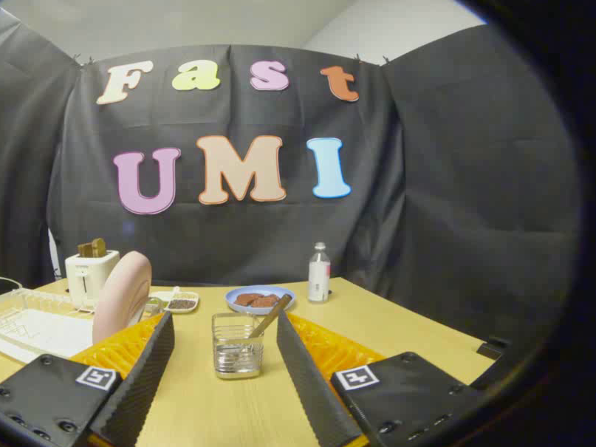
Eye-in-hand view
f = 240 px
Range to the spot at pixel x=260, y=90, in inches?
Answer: I'd estimate 39.1 inches.
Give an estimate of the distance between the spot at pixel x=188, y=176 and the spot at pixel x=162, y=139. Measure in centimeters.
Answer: 23.1 centimeters
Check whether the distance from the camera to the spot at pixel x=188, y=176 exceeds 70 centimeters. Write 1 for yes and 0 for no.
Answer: 1
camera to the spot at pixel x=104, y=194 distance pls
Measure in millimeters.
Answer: Depth: 751 millimeters.
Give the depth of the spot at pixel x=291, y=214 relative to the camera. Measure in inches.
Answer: About 42.2 inches.
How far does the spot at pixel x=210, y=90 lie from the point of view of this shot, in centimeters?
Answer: The depth is 91.0 centimeters.
